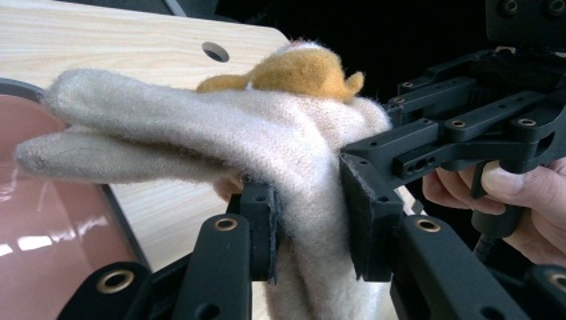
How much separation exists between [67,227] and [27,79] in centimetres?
16.9

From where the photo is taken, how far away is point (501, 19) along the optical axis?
14.8 cm

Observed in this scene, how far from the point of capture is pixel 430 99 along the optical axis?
141mm

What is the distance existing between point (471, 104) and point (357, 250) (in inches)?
4.49

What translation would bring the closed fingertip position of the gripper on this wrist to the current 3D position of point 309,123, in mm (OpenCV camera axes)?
(-2, -18, -20)

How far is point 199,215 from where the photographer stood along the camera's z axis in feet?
1.017

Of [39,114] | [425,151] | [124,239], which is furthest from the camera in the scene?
[39,114]

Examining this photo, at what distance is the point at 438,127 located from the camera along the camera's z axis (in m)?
0.114

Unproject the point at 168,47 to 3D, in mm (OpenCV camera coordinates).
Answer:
(-170, -169, 434)

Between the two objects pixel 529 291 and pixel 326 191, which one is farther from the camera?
pixel 326 191

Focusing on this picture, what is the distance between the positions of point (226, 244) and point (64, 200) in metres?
0.242

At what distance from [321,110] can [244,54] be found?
49.0 centimetres

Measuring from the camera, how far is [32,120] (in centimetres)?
20.7

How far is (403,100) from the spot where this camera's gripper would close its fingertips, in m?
0.066

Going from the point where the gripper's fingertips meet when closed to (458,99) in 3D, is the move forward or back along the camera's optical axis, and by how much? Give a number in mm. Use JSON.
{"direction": "forward", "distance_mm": 33}

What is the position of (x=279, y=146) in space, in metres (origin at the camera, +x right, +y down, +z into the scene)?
(-0.001, -0.004, 0.085)

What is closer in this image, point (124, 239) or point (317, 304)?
point (317, 304)

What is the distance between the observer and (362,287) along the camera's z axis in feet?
0.295

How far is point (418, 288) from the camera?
64mm

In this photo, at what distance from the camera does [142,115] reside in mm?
85

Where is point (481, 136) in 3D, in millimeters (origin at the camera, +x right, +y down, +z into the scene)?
(82, -9, 118)

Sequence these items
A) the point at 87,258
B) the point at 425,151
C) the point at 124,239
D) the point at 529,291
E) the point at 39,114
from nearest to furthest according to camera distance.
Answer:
the point at 529,291
the point at 425,151
the point at 124,239
the point at 39,114
the point at 87,258

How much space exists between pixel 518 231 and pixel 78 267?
319 millimetres

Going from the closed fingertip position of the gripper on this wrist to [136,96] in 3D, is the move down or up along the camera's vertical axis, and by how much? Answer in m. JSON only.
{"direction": "up", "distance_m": 0.025}

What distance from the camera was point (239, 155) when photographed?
0.082 m

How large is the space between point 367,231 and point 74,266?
0.804ft
